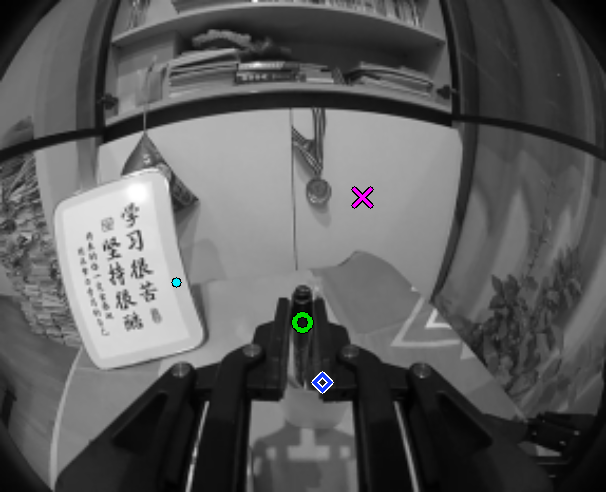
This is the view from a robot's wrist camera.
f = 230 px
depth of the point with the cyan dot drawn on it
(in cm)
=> 25.7 centimetres.
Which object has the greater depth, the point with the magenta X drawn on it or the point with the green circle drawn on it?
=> The point with the magenta X drawn on it.
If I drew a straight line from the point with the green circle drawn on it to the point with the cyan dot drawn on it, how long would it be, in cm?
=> 21.2 centimetres.
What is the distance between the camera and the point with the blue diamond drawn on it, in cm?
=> 7.0 centimetres.
